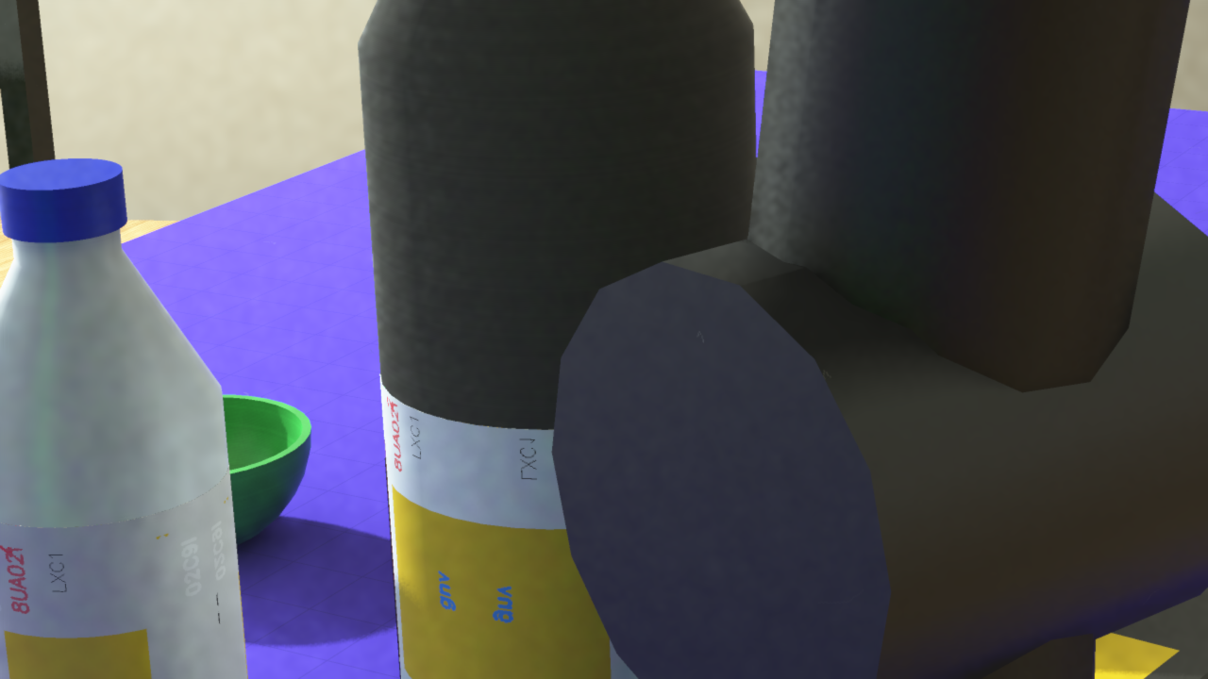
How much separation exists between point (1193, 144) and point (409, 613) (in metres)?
0.88

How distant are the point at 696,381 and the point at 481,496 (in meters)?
0.11

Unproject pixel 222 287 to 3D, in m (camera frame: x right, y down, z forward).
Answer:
(-0.176, -0.024, 1.212)

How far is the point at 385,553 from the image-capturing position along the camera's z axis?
906mm

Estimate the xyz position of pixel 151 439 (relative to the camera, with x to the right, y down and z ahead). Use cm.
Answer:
(-10.8, 2.4, 63.0)

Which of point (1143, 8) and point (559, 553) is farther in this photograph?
point (559, 553)

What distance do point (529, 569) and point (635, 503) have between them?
0.250 feet

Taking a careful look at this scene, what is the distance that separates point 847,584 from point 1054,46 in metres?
0.10

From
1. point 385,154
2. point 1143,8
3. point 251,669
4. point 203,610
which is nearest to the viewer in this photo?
point 1143,8

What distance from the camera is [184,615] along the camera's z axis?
2.124ft

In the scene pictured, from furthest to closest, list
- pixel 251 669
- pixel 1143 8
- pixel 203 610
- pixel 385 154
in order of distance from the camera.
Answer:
pixel 251 669
pixel 203 610
pixel 385 154
pixel 1143 8

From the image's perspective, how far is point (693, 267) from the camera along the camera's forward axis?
0.48 m

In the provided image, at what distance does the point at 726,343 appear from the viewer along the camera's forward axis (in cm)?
47.5

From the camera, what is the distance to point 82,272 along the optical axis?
2.073 ft

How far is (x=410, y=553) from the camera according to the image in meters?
0.60

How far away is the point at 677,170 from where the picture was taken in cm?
55.8

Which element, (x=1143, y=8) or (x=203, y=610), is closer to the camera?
(x=1143, y=8)

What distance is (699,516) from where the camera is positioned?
493 millimetres

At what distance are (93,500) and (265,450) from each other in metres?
0.32

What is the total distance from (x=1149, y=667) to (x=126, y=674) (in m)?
0.27

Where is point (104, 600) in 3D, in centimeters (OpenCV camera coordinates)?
(-12.1, 6.3, 63.6)

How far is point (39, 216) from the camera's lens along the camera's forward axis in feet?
2.05
